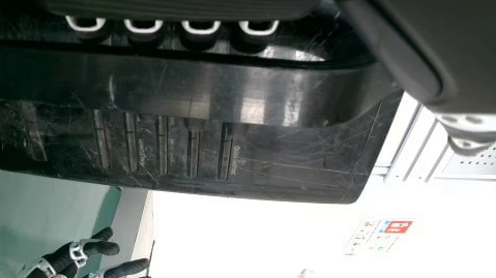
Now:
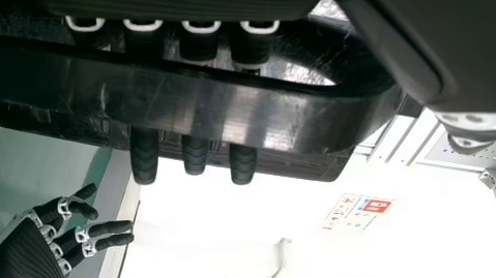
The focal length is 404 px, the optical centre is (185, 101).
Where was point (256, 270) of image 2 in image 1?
out of view
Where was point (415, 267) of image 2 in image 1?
out of view
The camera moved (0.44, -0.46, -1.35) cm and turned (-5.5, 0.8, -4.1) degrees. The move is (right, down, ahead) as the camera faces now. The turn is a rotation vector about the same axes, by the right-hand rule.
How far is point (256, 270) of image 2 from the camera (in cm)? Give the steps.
Same point in image 1: out of view, so can't triangulate
Depth by eye ≈ 85.6 cm
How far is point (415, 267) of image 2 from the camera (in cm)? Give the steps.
Same point in image 1: out of view, so can't triangulate
Depth by eye ≈ 86.9 cm
